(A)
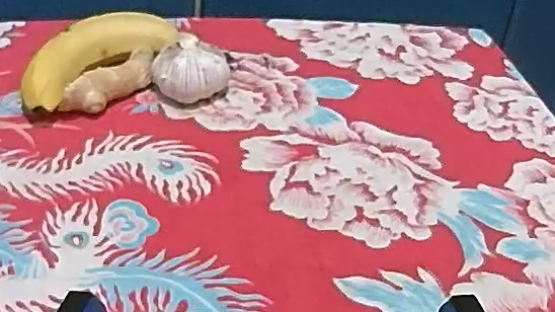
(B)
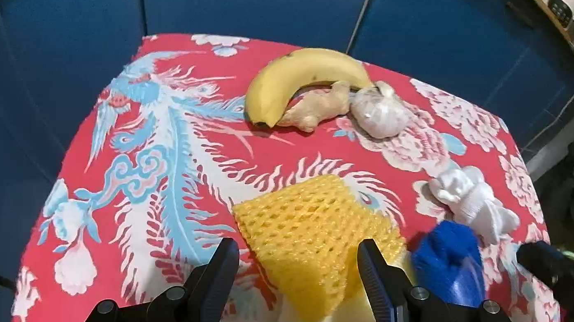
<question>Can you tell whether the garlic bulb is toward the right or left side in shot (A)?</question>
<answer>left</answer>
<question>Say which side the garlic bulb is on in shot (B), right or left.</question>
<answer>right</answer>
